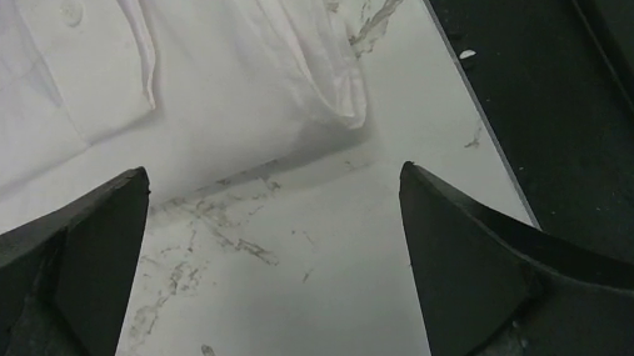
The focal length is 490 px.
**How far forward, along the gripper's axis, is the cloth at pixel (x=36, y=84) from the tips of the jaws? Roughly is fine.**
Around 0.09 m to go.

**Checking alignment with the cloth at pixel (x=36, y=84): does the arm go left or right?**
Pretty sure it's left.

